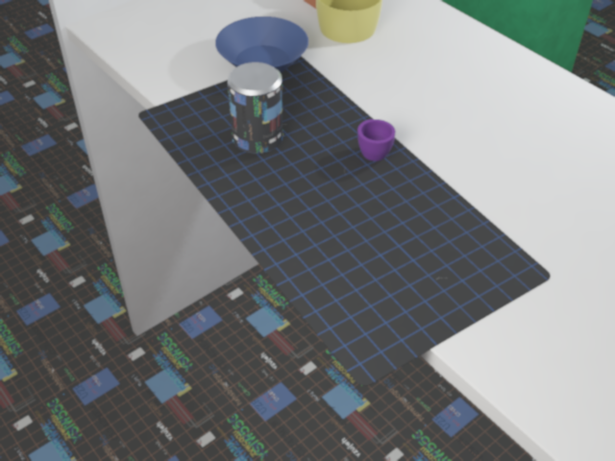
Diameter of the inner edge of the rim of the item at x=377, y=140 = 0.04 meters
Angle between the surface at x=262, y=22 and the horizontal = 52°
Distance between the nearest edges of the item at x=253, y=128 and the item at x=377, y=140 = 0.11 meters
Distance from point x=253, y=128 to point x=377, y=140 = 0.17 meters
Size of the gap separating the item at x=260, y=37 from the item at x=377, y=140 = 0.18 meters
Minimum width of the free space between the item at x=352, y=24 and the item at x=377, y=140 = 0.25 meters
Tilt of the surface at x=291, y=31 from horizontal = 52°
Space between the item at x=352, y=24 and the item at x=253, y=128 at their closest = 0.24 meters
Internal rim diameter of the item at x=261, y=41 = 0.15 meters
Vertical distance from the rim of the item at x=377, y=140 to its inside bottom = 0.04 meters
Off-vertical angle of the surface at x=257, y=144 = 0°
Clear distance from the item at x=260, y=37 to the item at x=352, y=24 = 0.05 meters
